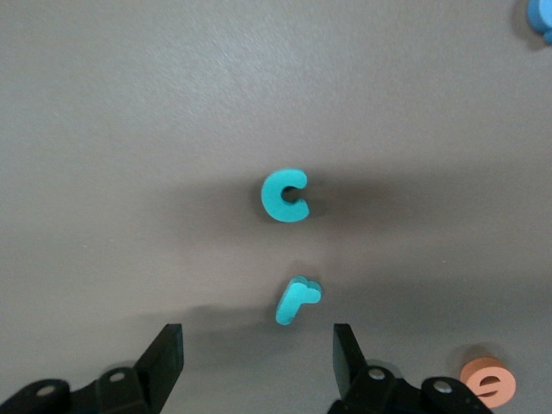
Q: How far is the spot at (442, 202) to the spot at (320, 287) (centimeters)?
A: About 7 cm apart.
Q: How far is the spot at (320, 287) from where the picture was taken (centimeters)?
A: 17 cm from the camera.
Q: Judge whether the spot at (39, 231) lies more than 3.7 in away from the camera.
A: Yes
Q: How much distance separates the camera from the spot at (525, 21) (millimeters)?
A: About 142 mm from the camera.
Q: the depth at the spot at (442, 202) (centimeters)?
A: The spot at (442, 202) sits about 16 cm away.
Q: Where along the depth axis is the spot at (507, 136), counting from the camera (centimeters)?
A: It's roughly 15 cm from the lens.
